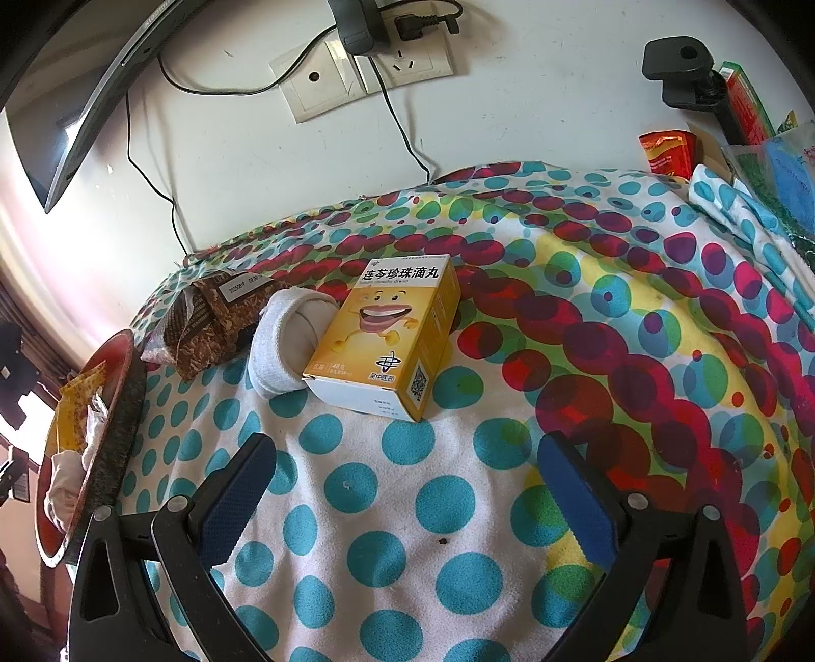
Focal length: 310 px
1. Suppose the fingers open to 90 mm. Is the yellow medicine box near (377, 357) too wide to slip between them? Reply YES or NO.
NO
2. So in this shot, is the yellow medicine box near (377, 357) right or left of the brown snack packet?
Right
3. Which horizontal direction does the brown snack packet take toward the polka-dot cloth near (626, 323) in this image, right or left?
Right
